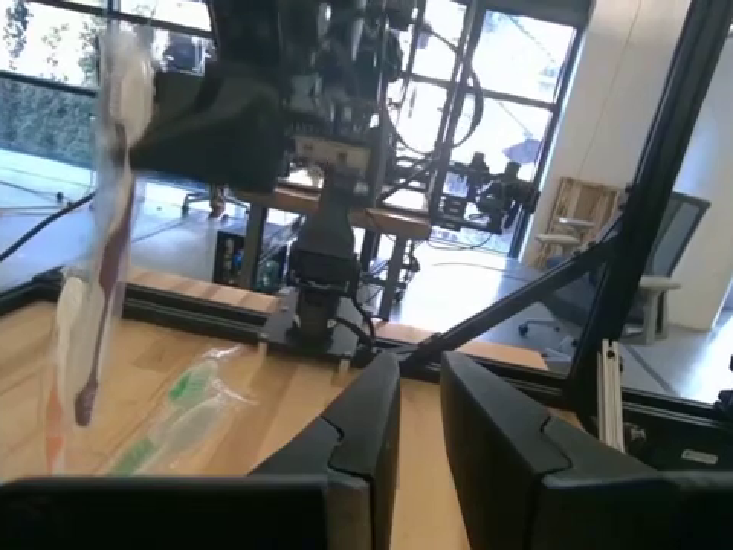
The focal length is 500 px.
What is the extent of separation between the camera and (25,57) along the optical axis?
14.274ft

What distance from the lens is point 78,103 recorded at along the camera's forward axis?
4.425 m

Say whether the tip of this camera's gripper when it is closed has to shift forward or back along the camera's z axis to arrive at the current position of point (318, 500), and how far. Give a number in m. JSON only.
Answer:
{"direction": "back", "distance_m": 0.074}

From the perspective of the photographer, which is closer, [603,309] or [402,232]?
[603,309]

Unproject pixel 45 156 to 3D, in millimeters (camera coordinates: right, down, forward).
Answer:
(-2940, -1084, 4574)

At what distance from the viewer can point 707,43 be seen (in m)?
0.507

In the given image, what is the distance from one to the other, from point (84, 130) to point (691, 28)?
501.1cm

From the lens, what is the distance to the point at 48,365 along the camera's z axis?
518 millimetres

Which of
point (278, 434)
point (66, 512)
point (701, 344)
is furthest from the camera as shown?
point (701, 344)

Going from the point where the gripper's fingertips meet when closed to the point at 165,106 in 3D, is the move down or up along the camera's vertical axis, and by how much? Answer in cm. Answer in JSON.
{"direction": "up", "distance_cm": 10.6}

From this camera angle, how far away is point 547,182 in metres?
4.358

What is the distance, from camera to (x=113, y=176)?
21.6 centimetres

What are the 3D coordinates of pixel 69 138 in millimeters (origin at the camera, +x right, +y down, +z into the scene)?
(-2683, -1236, 4517)

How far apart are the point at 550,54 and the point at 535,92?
0.331 meters

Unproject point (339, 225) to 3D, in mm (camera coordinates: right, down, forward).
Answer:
(-32, -60, 604)

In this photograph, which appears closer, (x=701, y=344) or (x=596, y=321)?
(x=596, y=321)

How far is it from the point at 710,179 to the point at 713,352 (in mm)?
1388

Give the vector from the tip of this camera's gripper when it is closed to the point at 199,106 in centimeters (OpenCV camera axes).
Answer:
(-9.9, -10.8, 14.9)

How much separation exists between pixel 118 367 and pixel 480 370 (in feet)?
1.781

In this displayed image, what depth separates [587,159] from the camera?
4.232 meters

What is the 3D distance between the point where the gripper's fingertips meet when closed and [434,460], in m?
0.416

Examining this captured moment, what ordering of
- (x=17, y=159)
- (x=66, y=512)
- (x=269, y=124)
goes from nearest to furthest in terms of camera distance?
(x=66, y=512), (x=269, y=124), (x=17, y=159)

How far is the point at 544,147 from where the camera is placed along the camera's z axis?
4395 millimetres

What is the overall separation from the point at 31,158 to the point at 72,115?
1.834 ft

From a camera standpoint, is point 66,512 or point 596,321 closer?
point 66,512

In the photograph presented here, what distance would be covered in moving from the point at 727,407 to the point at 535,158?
4.158m

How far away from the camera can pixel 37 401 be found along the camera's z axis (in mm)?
462
